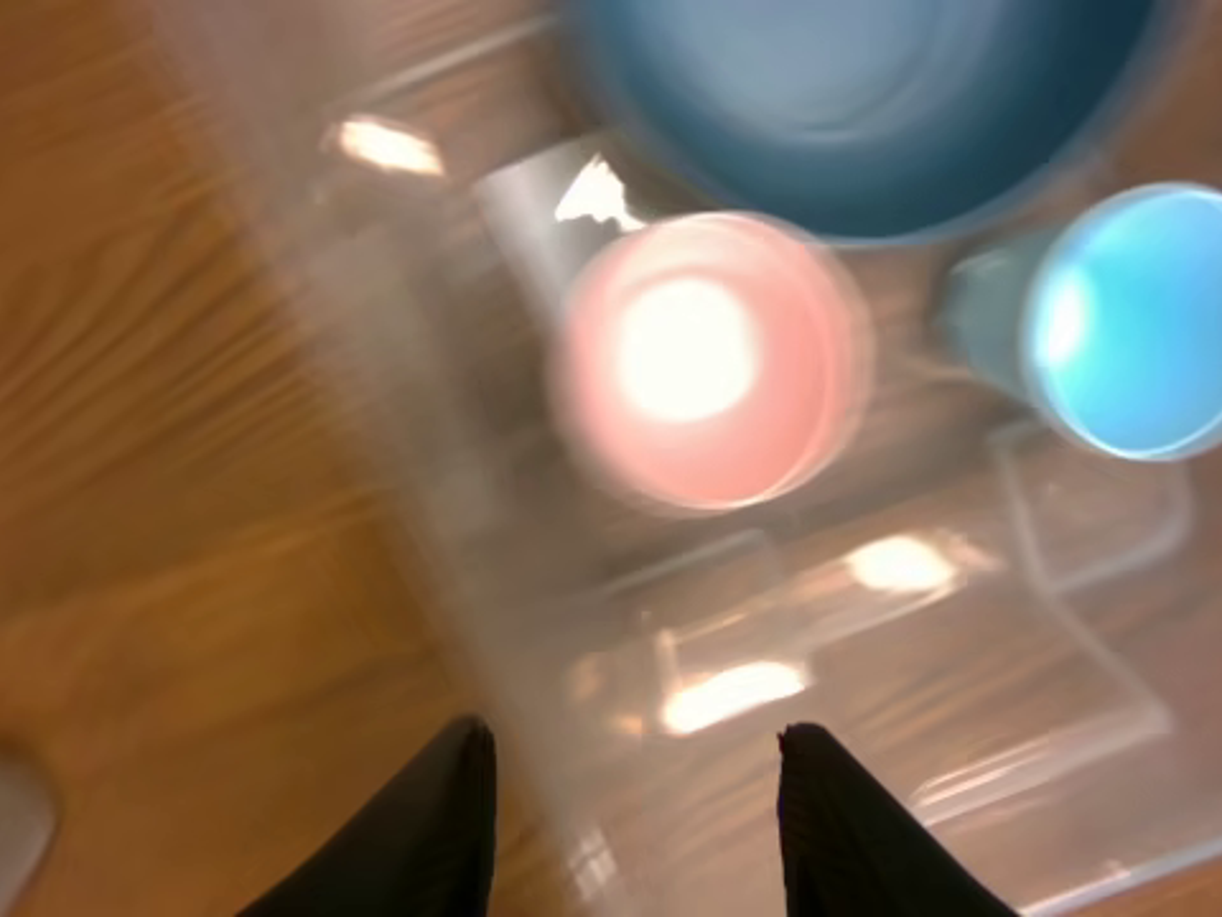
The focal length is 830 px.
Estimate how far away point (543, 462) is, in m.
0.331
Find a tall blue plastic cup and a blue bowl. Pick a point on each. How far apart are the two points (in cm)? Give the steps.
Tall blue plastic cup: pixel (1126, 317), depth ~ 28.8 cm
Blue bowl: pixel (859, 115), depth ~ 27.7 cm
Difference across the image ~ 11.7 cm
Depth difference = 28.8 - 27.7 = 1.1 cm
Distance = sqrt(difference across the image**2 + depth difference**2) = sqrt(11.7**2 + 1.1**2) = 11.8 cm
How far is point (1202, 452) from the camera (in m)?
0.343
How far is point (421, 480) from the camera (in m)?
0.331
